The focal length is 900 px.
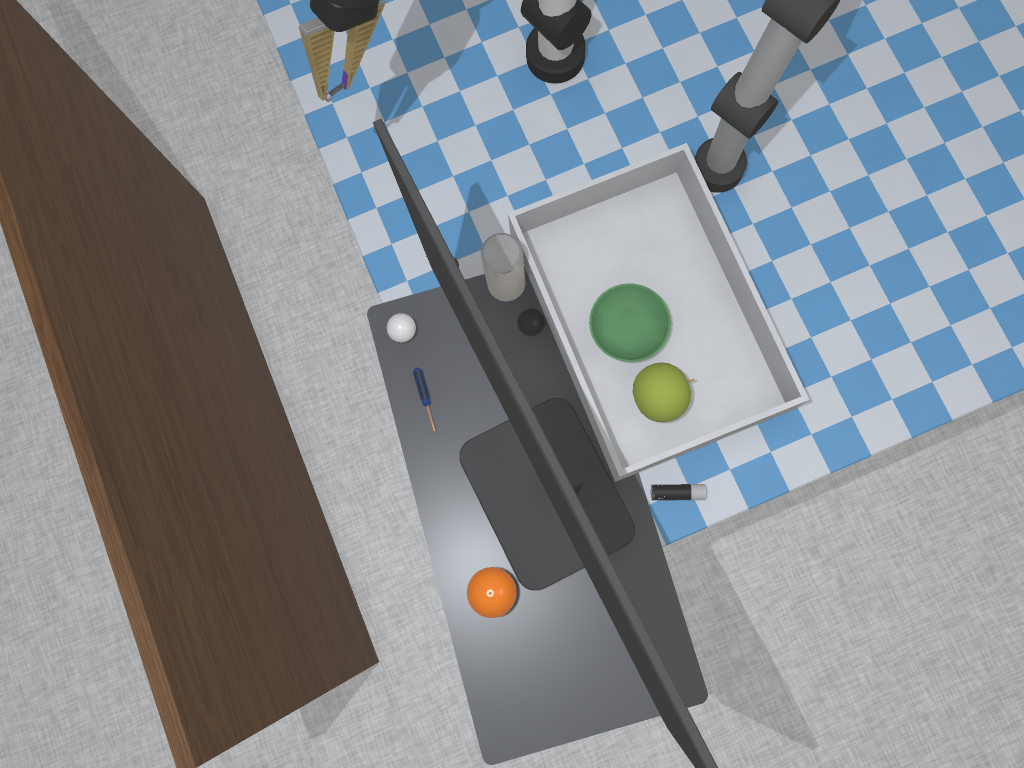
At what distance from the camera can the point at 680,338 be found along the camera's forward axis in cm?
123.3

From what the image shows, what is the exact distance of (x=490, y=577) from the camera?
1.131 meters

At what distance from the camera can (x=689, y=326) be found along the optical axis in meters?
1.236

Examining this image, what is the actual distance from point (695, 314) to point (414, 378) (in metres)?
0.397

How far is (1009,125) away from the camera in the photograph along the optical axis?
127.7cm

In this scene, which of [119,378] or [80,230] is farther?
[80,230]

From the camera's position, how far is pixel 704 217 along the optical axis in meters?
1.237

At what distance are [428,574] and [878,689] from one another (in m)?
1.006

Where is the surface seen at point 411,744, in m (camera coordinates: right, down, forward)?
(-0.218, 0.783, 1.951)

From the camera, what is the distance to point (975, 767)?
1895mm

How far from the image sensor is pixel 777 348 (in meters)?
1.155

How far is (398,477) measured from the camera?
6.779 ft

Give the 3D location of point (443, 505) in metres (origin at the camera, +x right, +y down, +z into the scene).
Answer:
(-0.092, 0.163, 1.205)

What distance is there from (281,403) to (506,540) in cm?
107.9

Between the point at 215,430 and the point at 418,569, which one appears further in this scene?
the point at 418,569

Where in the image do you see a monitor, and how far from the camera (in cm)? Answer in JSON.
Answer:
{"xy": [524, 494], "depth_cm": 119.4}

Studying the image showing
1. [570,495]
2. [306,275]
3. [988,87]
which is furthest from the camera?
[306,275]

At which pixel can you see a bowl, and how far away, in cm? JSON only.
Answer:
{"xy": [630, 322], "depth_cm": 123.6}

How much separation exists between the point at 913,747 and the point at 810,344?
115.8cm
